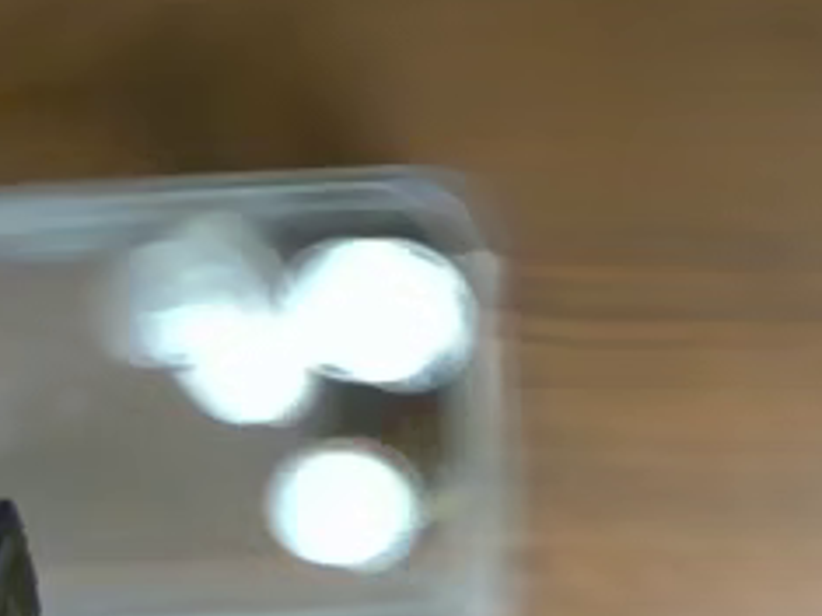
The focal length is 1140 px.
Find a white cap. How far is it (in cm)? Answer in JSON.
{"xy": [344, 512], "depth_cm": 28.7}
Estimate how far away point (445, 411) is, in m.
0.402
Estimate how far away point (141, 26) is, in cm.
43.1
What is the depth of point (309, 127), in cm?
42.0
